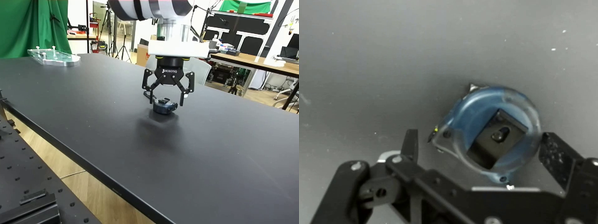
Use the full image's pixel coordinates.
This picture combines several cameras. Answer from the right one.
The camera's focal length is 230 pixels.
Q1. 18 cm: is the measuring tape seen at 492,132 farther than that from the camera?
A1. Nope

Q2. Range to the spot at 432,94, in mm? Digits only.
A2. 174

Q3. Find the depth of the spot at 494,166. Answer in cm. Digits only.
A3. 14.9

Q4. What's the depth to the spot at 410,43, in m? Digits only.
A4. 0.167

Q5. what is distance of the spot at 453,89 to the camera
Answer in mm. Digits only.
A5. 172

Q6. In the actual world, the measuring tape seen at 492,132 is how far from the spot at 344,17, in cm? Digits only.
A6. 13.4

